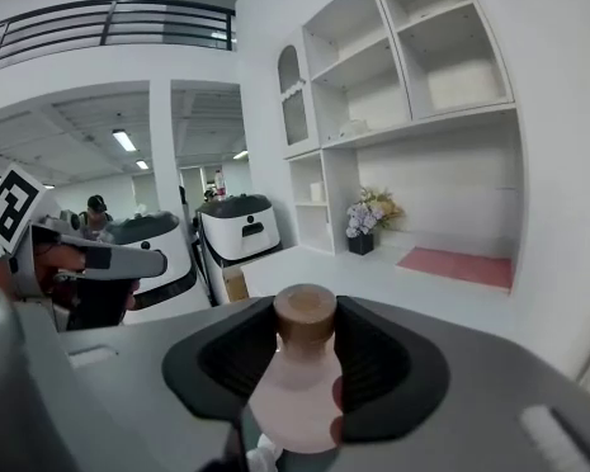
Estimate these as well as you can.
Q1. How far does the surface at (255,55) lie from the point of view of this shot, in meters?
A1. Around 1.344 m.

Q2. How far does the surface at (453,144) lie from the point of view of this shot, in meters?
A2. Around 0.541 m.

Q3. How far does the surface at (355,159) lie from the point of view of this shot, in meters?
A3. Around 0.932 m.

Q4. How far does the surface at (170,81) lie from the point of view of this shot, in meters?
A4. Around 1.368 m.

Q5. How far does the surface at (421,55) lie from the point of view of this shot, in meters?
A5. Around 0.442 m.

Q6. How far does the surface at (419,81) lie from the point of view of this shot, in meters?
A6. Around 0.441 m.

